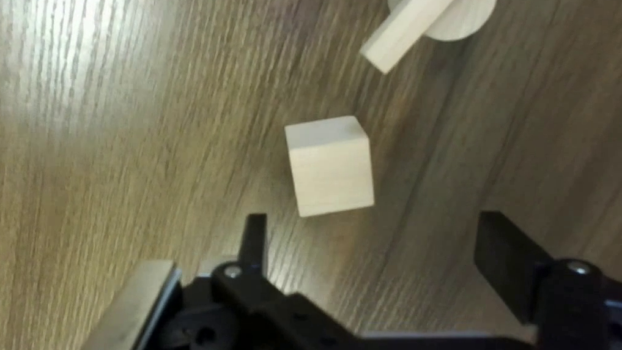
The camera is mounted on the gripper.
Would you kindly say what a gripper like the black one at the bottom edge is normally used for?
Grasping and holding objects
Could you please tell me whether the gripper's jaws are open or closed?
Open
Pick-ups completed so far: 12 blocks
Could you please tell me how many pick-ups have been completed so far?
12 blocks
How far is the wooden cube @ x=333, y=172 to the object @ x=424, y=14?
6.3 centimetres
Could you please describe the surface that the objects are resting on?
They are resting on a brown surface with a wood-grain pattern.
